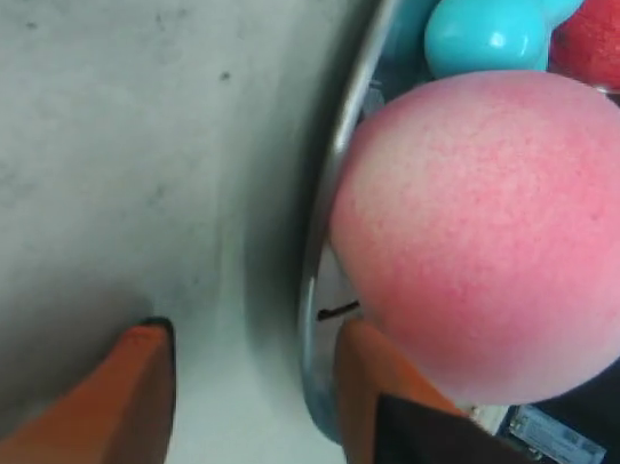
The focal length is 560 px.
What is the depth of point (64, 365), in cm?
10.7
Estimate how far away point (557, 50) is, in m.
0.195
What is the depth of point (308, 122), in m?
0.137
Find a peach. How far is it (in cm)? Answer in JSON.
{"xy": [471, 223], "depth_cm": 10.8}
